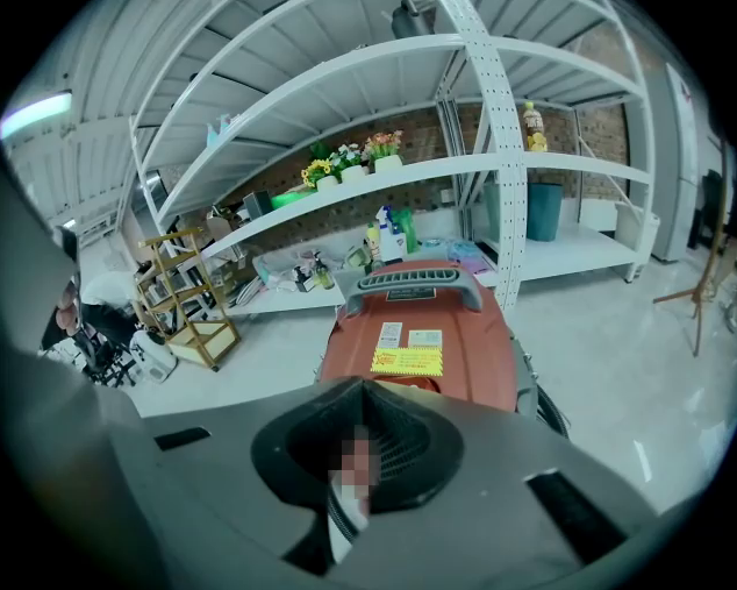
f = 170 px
If I drew a straight line from the yellow label at (407, 362) to the spot at pixel (236, 300), how long would it be in centimetres? Number only.
127.3

Checking: how far is the spot at pixel (257, 230) from my camera right now in centimetres? Number only.
67.0

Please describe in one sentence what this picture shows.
A wide-angle view from a gripper shows a red case with a handle on top in front of white metal shelves holding potted flowers, bottles and other household items, in a room with a glossy pale floor.

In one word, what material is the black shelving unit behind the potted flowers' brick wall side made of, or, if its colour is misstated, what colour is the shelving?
White

